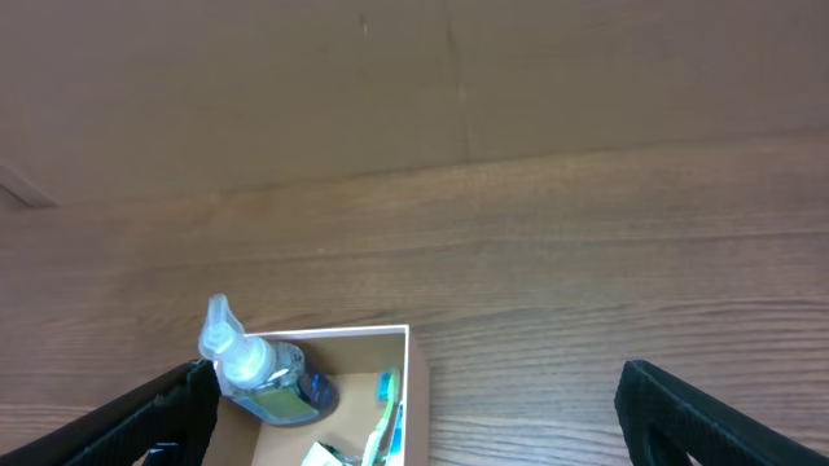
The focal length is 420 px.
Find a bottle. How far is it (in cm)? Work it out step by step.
Position in the image: (275, 383)
Edges: (238, 402), (280, 342)
Size in the image = sqrt((280 - 238)^2 + (402 - 342)^2) = 73 px
Physical size ≈ 6.2 cm
Depth = focal length * physical size / size in the image = 420 * 6.2 / 73 = 35.7 cm
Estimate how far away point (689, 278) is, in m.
0.451
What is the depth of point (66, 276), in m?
0.682
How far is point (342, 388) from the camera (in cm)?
45.1
